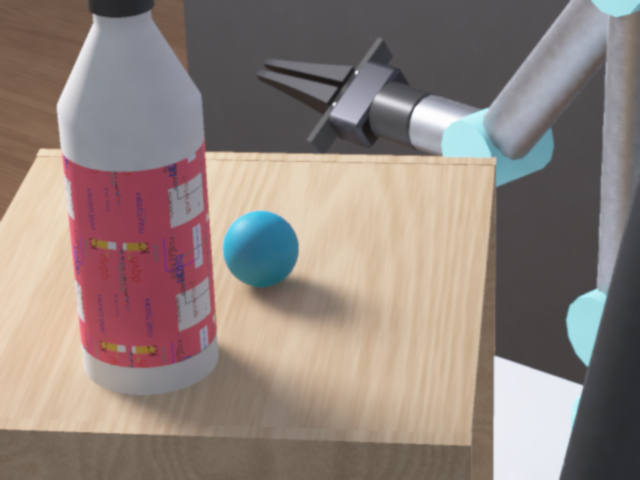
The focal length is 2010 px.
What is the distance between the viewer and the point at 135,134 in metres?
0.896

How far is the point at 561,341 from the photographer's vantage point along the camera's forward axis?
231.5 centimetres

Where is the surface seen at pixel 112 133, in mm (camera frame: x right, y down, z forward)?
(-92, -47, 895)

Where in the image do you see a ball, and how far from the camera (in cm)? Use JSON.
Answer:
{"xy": [260, 248], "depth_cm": 102.4}

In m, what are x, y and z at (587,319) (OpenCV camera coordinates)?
(0.189, 0.056, 1.418)

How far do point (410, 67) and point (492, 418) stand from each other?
108.6 centimetres

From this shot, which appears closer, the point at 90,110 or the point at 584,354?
the point at 90,110

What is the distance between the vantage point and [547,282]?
2293mm

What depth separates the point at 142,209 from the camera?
0.913 m

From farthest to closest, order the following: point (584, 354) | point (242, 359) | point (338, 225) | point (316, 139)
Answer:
point (316, 139)
point (584, 354)
point (338, 225)
point (242, 359)

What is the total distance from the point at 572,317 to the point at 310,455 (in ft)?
1.782

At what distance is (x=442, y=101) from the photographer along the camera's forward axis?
1.583 meters

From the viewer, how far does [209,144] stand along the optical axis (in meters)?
2.543

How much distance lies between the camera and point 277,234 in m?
1.028

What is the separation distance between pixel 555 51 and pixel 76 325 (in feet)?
1.660

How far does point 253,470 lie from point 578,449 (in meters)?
0.267

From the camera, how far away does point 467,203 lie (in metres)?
1.127

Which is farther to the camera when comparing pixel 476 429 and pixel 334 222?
pixel 476 429
